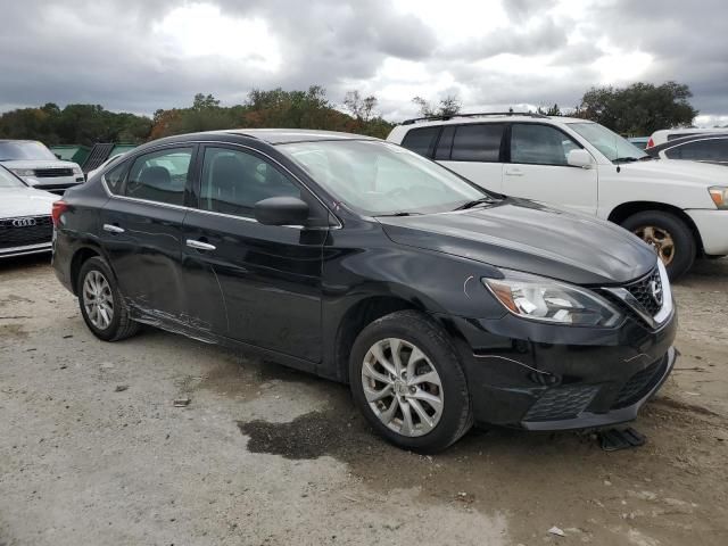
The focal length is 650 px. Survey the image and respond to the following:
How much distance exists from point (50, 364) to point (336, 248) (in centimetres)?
254

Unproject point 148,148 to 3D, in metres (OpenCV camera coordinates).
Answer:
(-1.56, -0.90, 4.70)

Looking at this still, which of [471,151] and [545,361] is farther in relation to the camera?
[471,151]

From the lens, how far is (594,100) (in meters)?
49.0

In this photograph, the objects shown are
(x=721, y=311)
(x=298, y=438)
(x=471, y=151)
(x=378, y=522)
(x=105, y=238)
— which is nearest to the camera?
(x=378, y=522)

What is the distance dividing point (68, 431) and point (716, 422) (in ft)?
11.5

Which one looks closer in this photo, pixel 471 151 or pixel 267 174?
pixel 267 174

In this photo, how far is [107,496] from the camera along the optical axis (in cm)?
291

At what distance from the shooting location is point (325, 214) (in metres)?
3.46

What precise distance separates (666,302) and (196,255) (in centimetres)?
269

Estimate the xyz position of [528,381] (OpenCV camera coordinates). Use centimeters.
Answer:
(71, 47, 281)

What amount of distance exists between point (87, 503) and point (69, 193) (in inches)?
121

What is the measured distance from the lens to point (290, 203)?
3.37m

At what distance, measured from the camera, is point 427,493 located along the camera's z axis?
2.88 m

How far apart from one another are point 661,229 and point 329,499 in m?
5.13

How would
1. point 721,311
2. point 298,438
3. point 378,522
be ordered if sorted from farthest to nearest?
point 721,311 > point 298,438 > point 378,522

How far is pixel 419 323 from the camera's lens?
3043 mm

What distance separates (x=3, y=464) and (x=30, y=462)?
0.12 metres

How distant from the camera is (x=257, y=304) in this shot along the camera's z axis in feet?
12.3

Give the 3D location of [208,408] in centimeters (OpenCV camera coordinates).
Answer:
(-91, 80, 381)

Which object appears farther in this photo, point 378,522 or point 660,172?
point 660,172

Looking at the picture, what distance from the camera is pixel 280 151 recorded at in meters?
3.82

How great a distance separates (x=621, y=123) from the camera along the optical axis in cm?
4609
